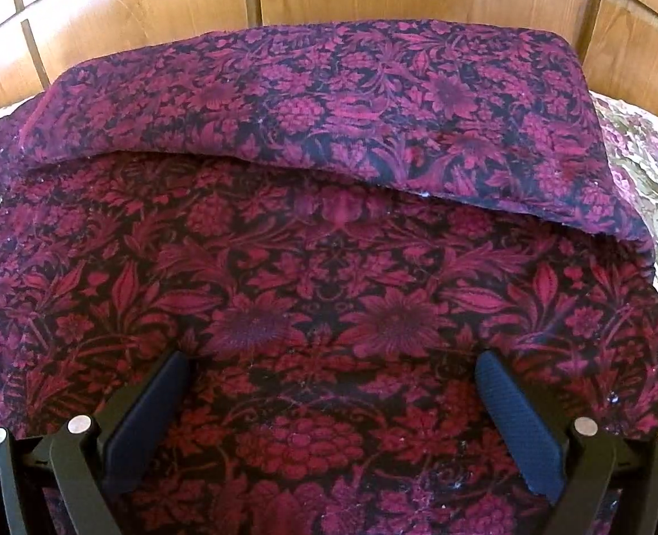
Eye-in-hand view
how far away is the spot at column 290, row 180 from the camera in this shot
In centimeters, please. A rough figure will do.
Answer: 15 centimeters
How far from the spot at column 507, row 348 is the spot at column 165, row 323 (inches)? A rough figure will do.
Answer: 5 inches
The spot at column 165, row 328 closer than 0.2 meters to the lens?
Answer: yep
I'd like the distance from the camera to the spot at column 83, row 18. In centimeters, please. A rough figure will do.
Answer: 29 centimeters
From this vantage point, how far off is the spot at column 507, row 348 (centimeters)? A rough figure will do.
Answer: 11 centimeters
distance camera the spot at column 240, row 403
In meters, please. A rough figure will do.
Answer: 0.10 meters
